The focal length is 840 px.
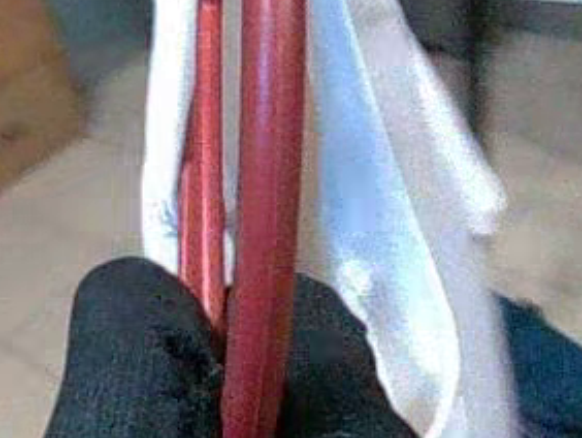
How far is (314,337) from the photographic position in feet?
0.24

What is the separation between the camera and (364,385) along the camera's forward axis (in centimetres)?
7.0

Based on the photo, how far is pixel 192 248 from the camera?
4.12 inches

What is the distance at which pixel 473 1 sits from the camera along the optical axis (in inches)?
31.86

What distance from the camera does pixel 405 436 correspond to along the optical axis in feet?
0.23

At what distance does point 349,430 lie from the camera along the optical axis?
0.06m

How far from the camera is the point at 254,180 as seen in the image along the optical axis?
6.4 cm

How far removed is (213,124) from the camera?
0.11m
